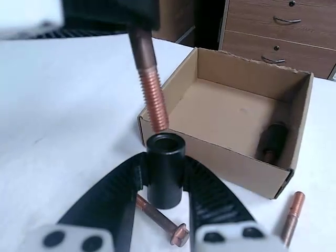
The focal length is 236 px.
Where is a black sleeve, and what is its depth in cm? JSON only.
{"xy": [166, 163], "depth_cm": 11.9}
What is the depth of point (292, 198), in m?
0.233
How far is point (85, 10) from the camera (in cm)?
9.3
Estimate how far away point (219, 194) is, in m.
0.099
